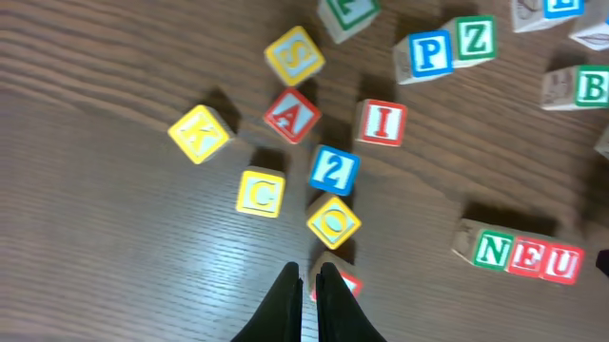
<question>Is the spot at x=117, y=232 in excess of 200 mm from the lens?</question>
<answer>yes</answer>
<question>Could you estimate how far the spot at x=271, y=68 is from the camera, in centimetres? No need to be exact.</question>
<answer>24 cm</answer>
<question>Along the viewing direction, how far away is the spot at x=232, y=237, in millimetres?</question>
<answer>249 mm</answer>
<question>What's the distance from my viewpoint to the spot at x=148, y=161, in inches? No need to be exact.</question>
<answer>9 in</answer>
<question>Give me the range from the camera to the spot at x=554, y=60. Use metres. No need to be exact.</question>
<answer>0.25 m</answer>
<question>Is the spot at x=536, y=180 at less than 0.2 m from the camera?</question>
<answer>no</answer>
